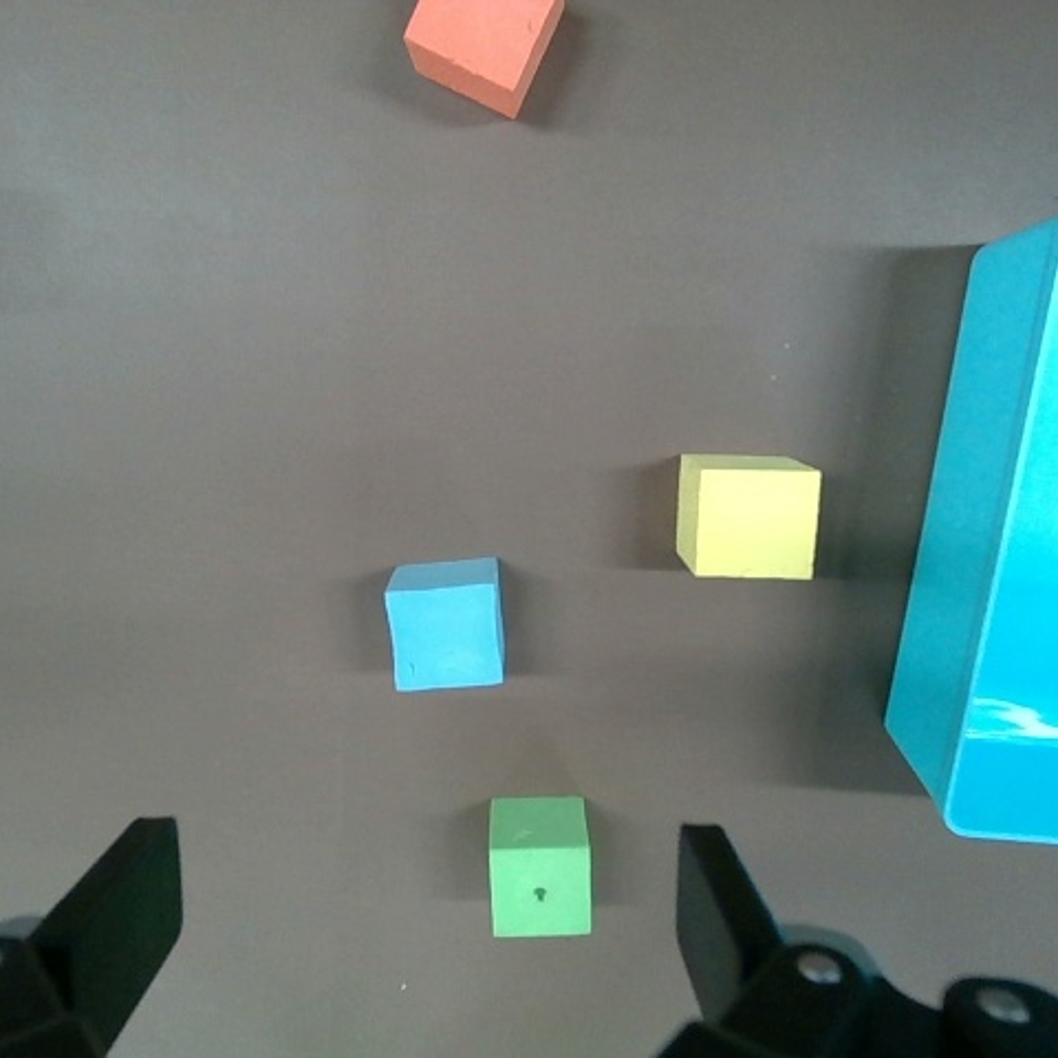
Input: More than 10 cm wide: is that true of the green block @ x=536, y=867? (yes/no)
Output: No
Input: How far is the green block @ x=536, y=867 from where the picture was taken?
Output: Approx. 51.2 cm
Input: Estimate, in the real 3D scene, the distance from the yellow block @ x=750, y=519 to the green block @ x=536, y=867.
Output: Approx. 24.3 cm
